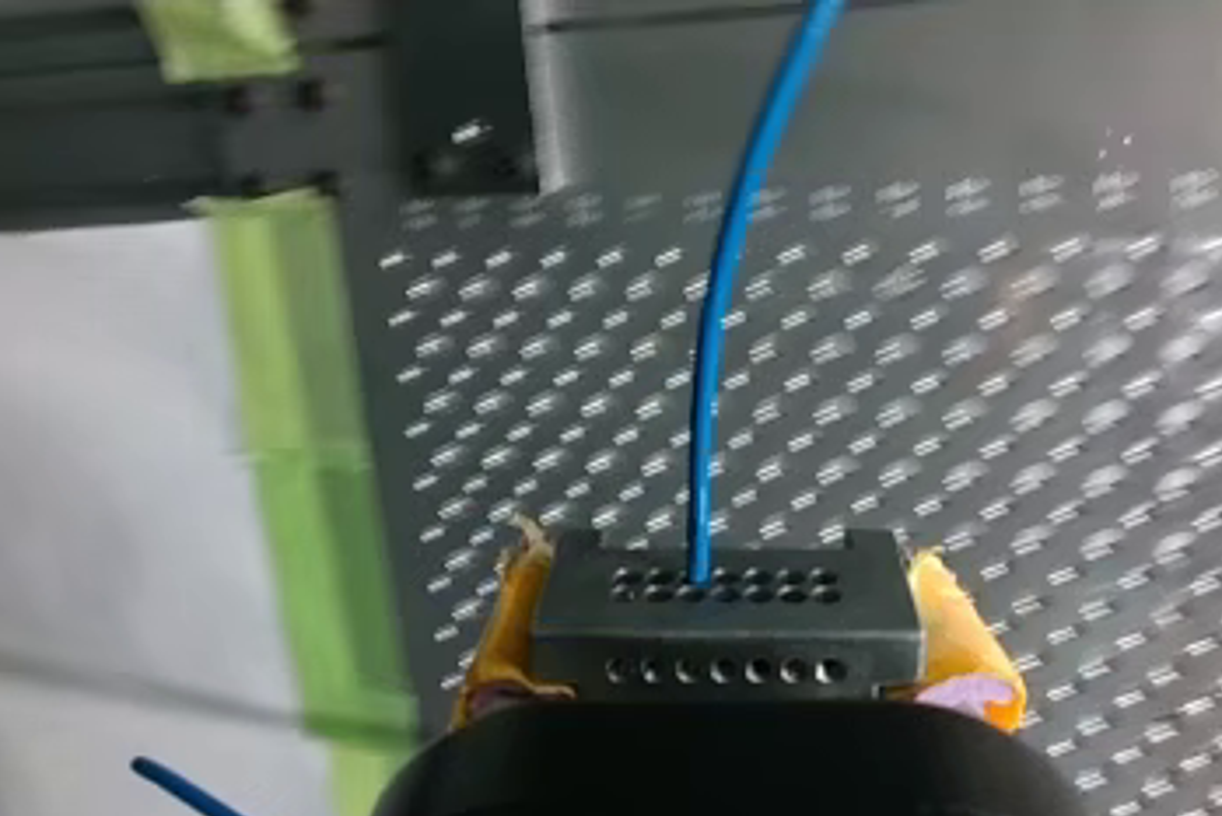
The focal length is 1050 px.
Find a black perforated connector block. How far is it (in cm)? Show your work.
Pixel: (800, 628)
Opposite edges: (537, 614), (915, 614)
Size in the image = 915 - 537 = 378 px
Actual size ≈ 4.0 cm
Distance = focal length · actual size / size in the image = 1050 · 4.0 / 378 = 11.1 cm
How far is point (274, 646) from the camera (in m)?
0.425
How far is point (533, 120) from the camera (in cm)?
33.1
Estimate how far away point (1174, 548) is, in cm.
31.6
